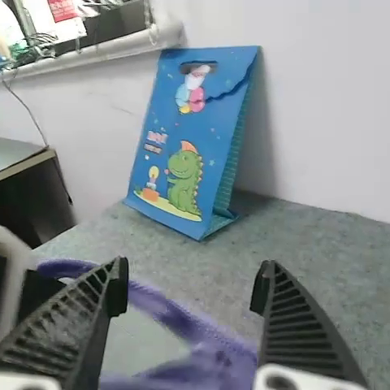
Q1. how long is the blue gift bag @ column 197, row 139 actually, not in the image
(Unit: mm)
A1. 267 mm

